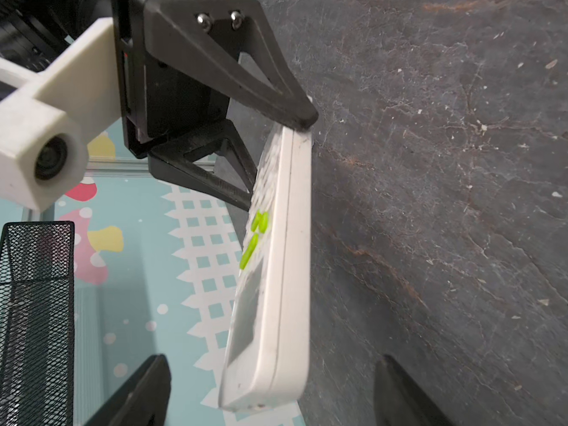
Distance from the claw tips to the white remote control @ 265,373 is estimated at 25 mm.
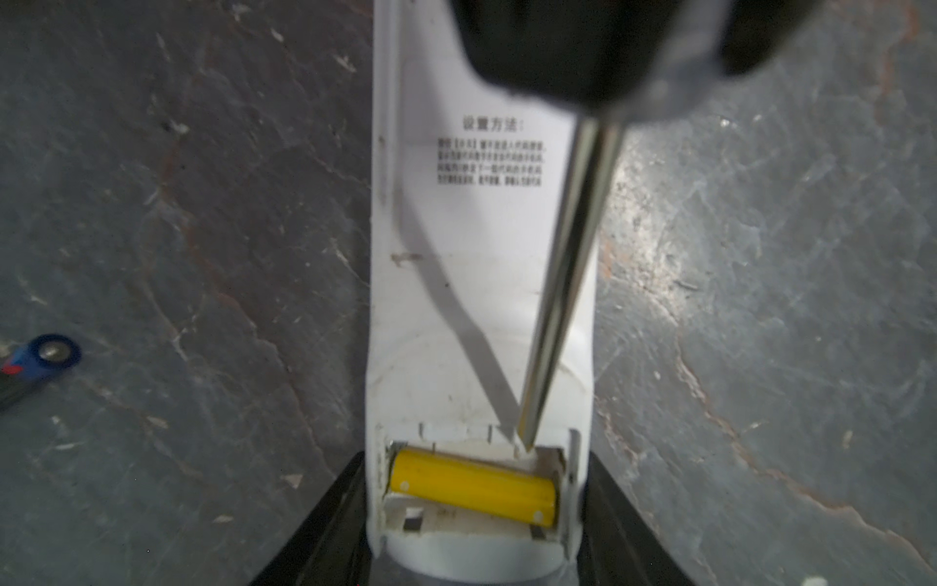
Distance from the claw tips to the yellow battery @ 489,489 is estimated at 14 mm.
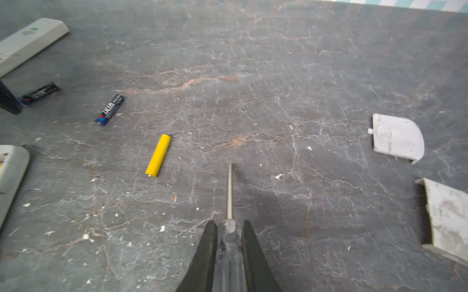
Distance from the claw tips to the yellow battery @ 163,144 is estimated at 115 mm.
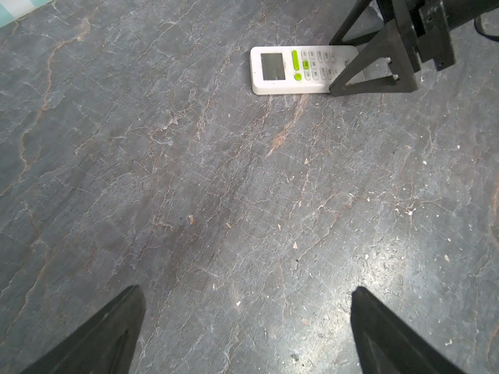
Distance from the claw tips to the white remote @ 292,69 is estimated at 247 mm.
